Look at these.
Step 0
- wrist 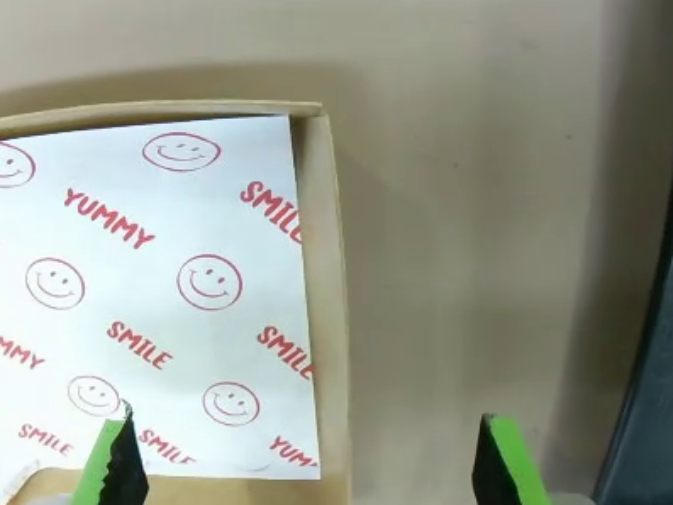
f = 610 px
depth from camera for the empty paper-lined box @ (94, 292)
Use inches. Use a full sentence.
The empty paper-lined box @ (94, 292) appears at a camera distance of 6.5 inches.
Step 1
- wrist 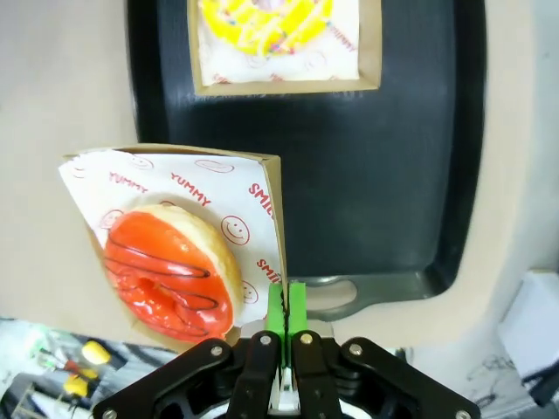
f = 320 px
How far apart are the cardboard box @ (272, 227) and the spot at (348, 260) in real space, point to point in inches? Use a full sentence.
Between the cardboard box @ (272, 227) and the spot at (348, 260), the distance is 7.1 inches.
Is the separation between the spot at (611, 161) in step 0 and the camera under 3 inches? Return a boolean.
False
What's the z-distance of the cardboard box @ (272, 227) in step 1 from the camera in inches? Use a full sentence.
In camera coordinates, the cardboard box @ (272, 227) in step 1 has a depth of 5.8 inches.
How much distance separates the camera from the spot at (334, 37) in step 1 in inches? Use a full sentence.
The camera is separated from the spot at (334, 37) in step 1 by 8.3 inches.
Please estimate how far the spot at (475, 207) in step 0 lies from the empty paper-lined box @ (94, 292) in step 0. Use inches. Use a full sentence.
The distance from the spot at (475, 207) in step 0 to the empty paper-lined box @ (94, 292) in step 0 is 4.2 inches.
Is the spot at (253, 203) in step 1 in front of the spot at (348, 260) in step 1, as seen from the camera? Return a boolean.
True
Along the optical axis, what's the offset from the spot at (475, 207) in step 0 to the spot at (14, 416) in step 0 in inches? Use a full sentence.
The spot at (14, 416) in step 0 sits deeper in the scene than the spot at (475, 207) in step 0, by 1.0 inches.
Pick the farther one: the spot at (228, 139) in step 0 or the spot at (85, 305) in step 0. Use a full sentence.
Checking the spot at (228, 139) in step 0 against the spot at (85, 305) in step 0, the farther from the camera turns out to be the spot at (85, 305) in step 0.
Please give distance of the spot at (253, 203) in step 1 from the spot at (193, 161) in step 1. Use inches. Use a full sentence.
The straight-line distance between the spot at (253, 203) in step 1 and the spot at (193, 161) in step 1 is 1.3 inches.
